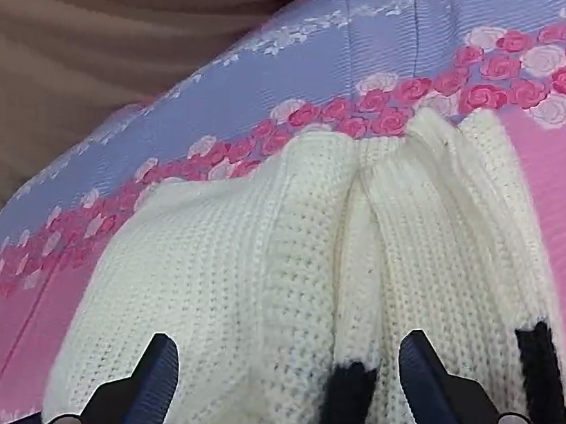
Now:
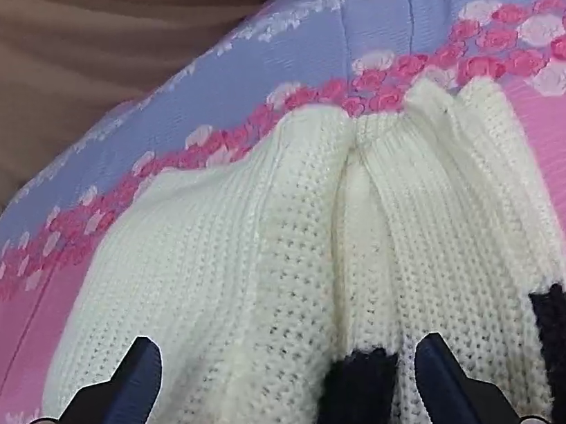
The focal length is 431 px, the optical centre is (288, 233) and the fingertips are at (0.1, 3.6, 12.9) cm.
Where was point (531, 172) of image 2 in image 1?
[525, 208]
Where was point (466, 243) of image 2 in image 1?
[458, 276]
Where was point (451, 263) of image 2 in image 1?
[443, 294]
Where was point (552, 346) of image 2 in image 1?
[534, 382]
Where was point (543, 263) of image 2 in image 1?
[530, 301]
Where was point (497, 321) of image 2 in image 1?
[484, 353]
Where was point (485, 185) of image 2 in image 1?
[480, 221]
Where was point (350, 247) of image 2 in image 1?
[345, 269]
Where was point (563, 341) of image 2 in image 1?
[545, 378]
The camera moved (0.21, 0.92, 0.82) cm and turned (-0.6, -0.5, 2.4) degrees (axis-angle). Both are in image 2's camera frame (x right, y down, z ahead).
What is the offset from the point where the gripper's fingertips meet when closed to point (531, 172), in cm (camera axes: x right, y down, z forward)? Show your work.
Match in image 1: (525, 208)
Lens distortion: too large to triangulate
Estimated depth: about 16.6 cm
Right of the camera: about 10.7 cm
Down from the camera: about -2.7 cm
From the fingertips = (right, down, depth) - fingertips = (10.7, -2.7, 16.6) - (0.1, 3.6, 12.9) = (10.6, -6.3, 3.7) cm
Between the fingers? no
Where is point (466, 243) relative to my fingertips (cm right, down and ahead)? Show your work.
Match in image 1: (458, 276)
Lens distortion: too large to triangulate
Estimated depth: about 15.5 cm
Right of the camera: about 6.8 cm
Down from the camera: about 0.4 cm
From the fingertips = (right, down, depth) - fingertips = (6.8, 0.4, 15.5) - (0.1, 3.6, 12.9) = (6.7, -3.2, 2.6) cm
Between the fingers? no
